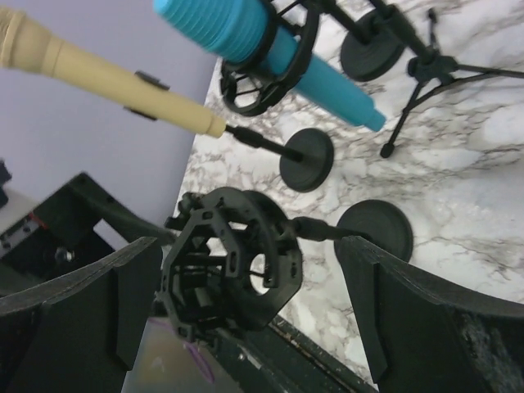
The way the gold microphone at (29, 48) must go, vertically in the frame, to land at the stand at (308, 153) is down.
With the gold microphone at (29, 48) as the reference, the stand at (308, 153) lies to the right in the picture.
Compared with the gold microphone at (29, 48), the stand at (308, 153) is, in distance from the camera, farther.
